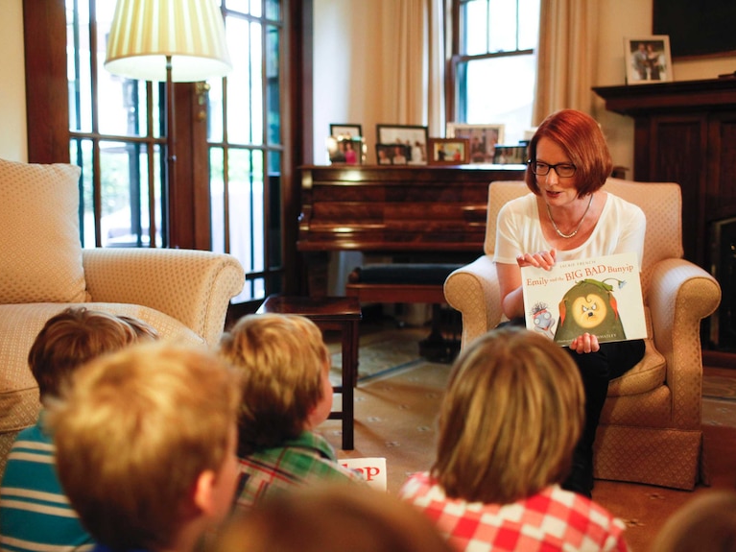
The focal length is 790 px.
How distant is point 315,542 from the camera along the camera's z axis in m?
0.52

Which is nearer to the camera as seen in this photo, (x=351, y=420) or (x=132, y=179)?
(x=351, y=420)

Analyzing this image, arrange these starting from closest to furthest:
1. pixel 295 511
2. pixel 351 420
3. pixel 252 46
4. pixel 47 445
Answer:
pixel 295 511
pixel 47 445
pixel 351 420
pixel 252 46

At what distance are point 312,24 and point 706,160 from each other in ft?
7.61

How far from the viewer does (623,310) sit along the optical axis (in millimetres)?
2110

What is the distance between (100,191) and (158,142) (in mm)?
412

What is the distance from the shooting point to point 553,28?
4381 mm

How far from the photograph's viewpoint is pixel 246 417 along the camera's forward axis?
1.17 metres

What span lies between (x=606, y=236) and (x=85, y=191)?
2.26m

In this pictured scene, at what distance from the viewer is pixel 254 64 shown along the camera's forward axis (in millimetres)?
4327

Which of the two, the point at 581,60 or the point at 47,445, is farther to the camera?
the point at 581,60

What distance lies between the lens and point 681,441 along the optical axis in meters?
2.36

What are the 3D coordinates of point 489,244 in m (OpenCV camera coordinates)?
(0.44, -0.11, 2.86)

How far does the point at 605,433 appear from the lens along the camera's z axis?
2429 millimetres

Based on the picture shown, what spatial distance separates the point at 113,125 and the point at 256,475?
2.81 metres

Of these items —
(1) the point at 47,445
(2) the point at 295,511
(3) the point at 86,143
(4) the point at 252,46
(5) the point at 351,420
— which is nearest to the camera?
(2) the point at 295,511

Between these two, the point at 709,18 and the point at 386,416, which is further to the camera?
the point at 709,18

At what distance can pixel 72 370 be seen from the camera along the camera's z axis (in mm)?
1338

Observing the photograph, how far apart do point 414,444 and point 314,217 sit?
4.93 ft

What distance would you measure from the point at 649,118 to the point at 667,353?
1972 mm

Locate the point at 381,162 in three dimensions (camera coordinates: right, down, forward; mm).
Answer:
(76, -642, 4489)

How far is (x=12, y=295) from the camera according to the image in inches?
100

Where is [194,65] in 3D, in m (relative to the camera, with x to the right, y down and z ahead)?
(-0.71, -0.86, 3.24)
